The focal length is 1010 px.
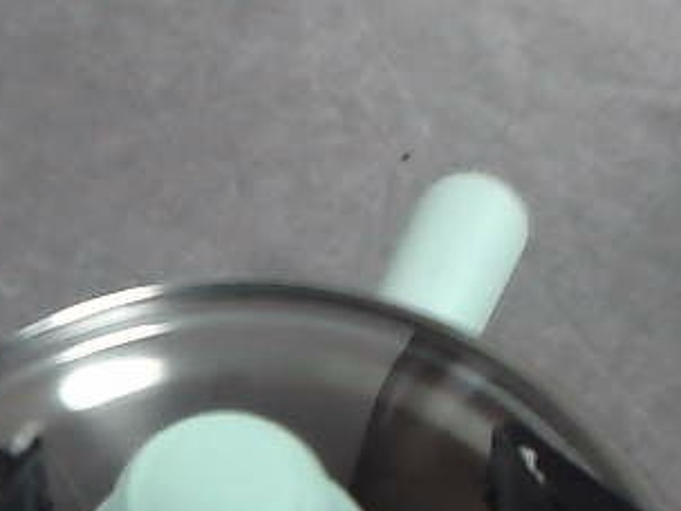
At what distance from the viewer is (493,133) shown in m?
0.501

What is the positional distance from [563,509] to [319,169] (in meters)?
0.386

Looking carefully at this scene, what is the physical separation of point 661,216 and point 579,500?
1.251ft

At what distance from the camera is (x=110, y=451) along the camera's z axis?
220 mm

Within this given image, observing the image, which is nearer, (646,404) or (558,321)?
(646,404)

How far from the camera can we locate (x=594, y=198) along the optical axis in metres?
0.469

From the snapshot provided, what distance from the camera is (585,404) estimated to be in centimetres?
38.6

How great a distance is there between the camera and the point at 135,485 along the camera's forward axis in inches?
5.53

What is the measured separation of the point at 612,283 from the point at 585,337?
34 mm

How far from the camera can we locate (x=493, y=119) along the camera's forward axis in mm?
509

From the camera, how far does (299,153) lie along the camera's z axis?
486mm

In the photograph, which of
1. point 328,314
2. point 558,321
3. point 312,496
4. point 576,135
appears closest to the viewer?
point 312,496

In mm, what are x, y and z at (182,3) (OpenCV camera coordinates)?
(-91, -146, 580)

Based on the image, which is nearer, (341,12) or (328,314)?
(328,314)

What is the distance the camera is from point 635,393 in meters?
0.391

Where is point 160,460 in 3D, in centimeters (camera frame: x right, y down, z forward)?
(-2.5, 2.9, 14.3)

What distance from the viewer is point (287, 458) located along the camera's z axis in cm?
14.5

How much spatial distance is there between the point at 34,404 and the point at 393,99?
1.116 ft

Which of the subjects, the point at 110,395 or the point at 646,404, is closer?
the point at 110,395

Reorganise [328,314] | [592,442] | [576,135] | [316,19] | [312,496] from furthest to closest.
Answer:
[316,19]
[576,135]
[328,314]
[592,442]
[312,496]

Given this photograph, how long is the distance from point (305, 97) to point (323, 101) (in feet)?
0.033

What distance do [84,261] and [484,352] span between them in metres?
0.253

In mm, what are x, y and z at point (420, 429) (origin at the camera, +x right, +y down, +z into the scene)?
(17, 37, 220)
